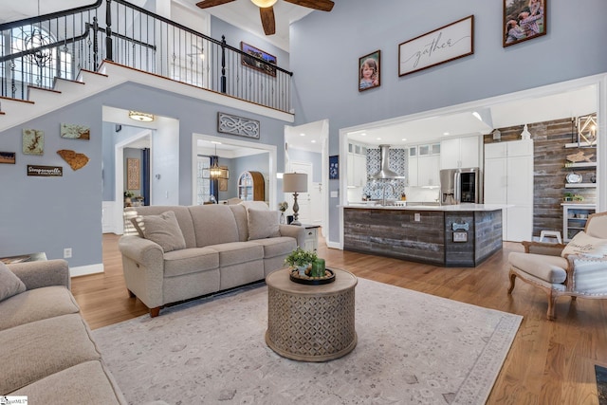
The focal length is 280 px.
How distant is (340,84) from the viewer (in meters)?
5.70

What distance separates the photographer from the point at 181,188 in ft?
15.8

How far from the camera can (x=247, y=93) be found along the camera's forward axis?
6969 mm

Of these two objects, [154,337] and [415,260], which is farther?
[415,260]

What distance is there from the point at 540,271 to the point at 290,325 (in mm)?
2364

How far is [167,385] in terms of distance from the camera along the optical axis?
5.19ft

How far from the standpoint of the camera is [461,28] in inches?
164

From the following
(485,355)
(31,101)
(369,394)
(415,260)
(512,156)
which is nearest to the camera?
(369,394)

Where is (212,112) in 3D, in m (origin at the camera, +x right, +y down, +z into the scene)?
(-1.64, -1.64, 5.13)

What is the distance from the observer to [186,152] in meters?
4.84

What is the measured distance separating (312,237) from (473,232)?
7.91ft

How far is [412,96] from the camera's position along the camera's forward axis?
4734 millimetres

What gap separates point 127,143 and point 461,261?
748 cm

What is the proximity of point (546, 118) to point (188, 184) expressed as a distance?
7322 millimetres

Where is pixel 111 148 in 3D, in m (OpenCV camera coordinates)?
(-5.30, -1.49, 7.79)

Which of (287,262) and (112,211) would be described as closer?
(287,262)

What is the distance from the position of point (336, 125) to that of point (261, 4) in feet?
8.42

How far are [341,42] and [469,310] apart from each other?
5.28m

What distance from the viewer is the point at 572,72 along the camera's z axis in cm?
335

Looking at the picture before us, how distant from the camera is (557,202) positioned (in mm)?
6004

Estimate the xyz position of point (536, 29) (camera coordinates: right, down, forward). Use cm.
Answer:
(293, -217, 356)

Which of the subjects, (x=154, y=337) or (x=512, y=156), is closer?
(x=154, y=337)

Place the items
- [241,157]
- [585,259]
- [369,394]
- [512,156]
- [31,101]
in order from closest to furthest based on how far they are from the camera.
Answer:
[369,394], [585,259], [31,101], [512,156], [241,157]
